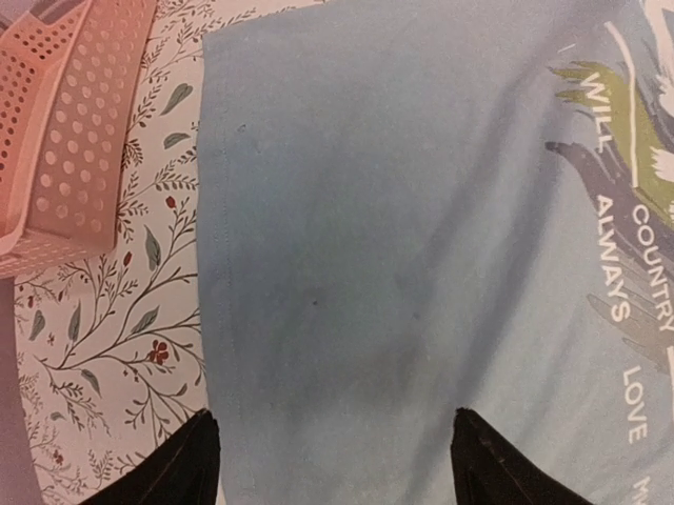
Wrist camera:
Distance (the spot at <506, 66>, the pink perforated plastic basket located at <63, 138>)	11.0in
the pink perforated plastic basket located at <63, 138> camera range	6.8in
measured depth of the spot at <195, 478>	3.0in
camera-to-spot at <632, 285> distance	5.7in
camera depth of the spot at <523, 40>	7.4in
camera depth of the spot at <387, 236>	7.1in
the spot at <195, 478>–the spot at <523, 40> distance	10.9in
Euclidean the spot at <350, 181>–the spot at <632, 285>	6.6in
